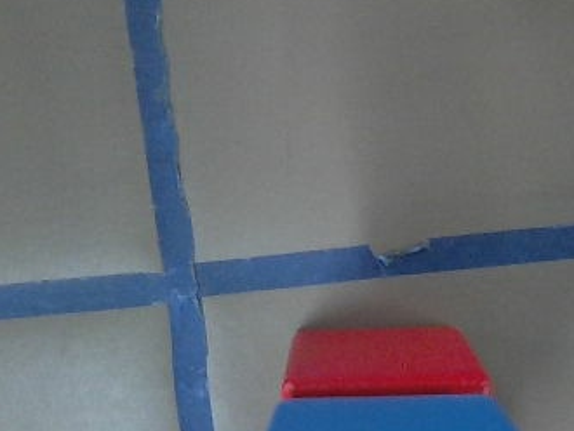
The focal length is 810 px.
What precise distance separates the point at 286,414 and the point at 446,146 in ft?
0.310

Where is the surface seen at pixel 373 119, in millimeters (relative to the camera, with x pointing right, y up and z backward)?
(23, 26, -222)

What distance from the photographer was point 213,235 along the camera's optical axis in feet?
0.750

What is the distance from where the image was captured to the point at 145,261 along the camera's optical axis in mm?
230

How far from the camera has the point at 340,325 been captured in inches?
9.03

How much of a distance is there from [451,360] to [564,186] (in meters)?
0.063

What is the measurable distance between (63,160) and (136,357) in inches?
2.31

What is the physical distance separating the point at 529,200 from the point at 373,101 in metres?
0.051

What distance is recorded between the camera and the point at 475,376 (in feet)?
0.593

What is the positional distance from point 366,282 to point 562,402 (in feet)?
0.222

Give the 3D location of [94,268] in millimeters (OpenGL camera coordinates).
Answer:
(-54, -15, -232)

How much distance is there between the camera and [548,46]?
0.218 meters

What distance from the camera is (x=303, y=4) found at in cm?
22.0

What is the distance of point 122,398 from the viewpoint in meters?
0.235

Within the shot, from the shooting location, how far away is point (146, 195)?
228mm

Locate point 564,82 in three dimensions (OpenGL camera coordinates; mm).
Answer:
(75, 36, -218)

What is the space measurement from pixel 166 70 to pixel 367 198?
0.064m

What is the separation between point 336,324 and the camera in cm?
22.9
